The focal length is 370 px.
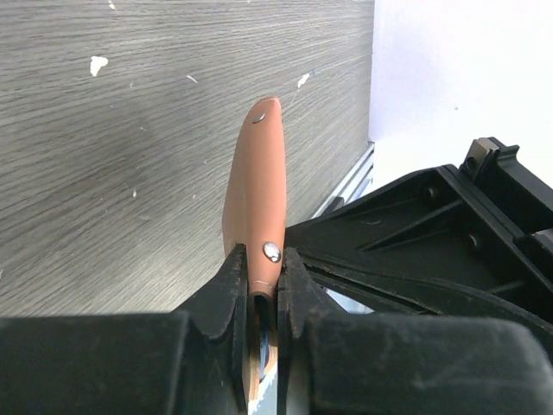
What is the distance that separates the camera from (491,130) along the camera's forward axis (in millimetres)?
592

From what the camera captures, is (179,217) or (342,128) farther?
(342,128)

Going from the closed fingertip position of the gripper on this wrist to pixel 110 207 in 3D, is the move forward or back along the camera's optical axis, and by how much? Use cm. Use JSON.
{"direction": "forward", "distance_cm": 2.8}

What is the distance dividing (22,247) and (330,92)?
0.367 meters

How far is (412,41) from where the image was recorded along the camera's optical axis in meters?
0.577

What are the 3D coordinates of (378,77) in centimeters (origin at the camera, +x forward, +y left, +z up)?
(62.1, -16.9, 21.5)

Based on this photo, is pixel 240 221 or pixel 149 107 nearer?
pixel 240 221

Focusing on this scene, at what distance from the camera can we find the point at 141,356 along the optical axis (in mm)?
34

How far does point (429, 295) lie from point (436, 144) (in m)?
0.558

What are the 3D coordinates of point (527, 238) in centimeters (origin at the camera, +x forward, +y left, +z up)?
(13.5, -9.0, -1.1)

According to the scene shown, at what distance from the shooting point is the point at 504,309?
127 mm

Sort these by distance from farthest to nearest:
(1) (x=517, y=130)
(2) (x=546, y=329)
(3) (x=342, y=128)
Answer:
(1) (x=517, y=130) → (3) (x=342, y=128) → (2) (x=546, y=329)

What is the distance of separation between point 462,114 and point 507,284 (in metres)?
0.538

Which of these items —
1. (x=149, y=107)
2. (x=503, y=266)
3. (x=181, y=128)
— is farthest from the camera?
(x=181, y=128)

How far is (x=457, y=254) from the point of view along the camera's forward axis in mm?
155

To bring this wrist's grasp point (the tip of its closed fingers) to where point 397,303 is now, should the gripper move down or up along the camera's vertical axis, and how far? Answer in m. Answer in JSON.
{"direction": "down", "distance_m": 0.019}

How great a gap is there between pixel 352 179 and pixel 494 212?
43.9 centimetres

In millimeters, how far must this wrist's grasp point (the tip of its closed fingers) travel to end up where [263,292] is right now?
41

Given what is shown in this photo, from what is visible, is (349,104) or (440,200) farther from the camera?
(349,104)

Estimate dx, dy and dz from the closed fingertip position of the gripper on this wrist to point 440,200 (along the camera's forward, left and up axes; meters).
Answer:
(0.020, -0.080, 0.022)

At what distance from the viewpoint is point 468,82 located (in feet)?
1.880

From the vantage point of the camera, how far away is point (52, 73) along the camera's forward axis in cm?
14.2

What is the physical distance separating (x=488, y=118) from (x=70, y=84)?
23.91 inches

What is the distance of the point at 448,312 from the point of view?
0.137 m

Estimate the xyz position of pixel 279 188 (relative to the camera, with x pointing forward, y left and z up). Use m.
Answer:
(0.134, -0.001, 0.007)

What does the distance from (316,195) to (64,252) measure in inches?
12.70

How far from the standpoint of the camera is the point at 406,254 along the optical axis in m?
0.158
